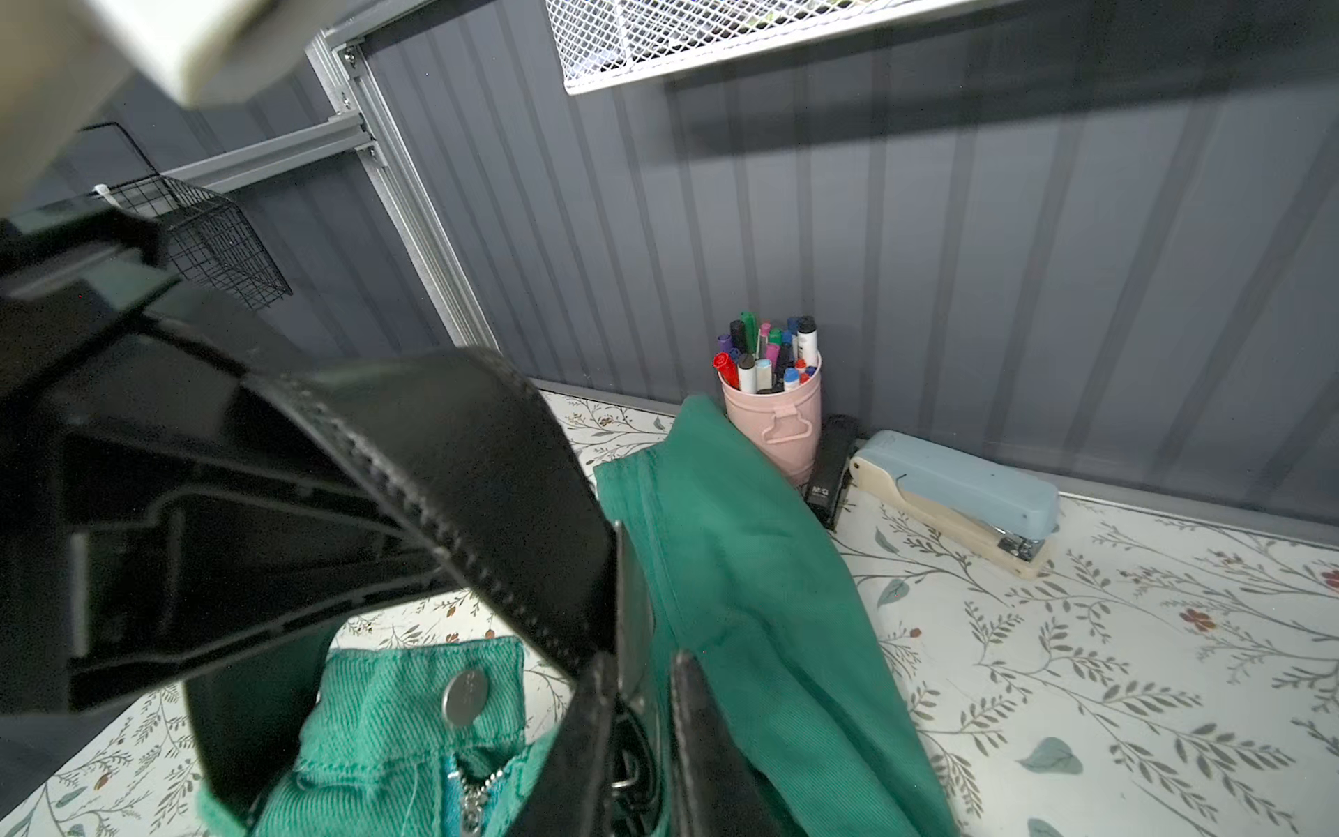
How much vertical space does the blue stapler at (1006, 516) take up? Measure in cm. 6.5 centimetres
